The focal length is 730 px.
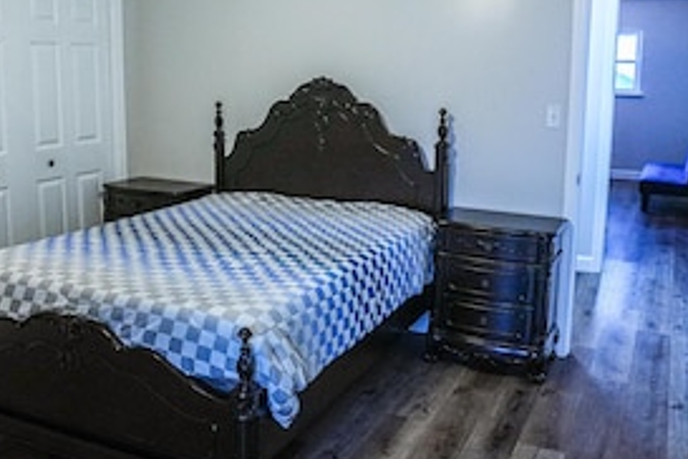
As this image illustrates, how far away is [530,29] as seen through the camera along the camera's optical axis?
384 cm

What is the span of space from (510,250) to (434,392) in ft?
2.54

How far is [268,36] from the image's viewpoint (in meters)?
4.47

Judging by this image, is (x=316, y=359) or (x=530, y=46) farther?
(x=530, y=46)

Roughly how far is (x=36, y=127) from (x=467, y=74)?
2.48 meters

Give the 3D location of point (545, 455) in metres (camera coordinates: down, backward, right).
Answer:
(0.88, -3.00, 0.78)

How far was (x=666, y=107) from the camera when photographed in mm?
9653

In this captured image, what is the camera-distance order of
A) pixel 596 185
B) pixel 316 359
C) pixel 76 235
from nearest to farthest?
1. pixel 316 359
2. pixel 76 235
3. pixel 596 185

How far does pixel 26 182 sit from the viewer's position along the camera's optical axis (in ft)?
13.6

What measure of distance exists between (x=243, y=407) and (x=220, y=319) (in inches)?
11.1

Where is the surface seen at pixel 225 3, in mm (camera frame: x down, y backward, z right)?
(-1441, -4536, -763)

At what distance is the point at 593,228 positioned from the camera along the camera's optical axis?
5616mm

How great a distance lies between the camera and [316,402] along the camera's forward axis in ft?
9.14

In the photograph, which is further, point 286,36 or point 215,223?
point 286,36

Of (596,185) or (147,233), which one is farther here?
(596,185)

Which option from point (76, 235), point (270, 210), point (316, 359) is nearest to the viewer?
point (316, 359)

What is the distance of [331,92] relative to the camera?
4.27m

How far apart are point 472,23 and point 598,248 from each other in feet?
7.99

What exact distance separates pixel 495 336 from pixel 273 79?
204 centimetres

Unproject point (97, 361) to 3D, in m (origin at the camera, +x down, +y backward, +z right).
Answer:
(0.44, -2.45, -0.84)

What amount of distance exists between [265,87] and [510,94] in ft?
4.97

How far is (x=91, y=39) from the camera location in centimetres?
442

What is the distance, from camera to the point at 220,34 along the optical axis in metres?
4.59
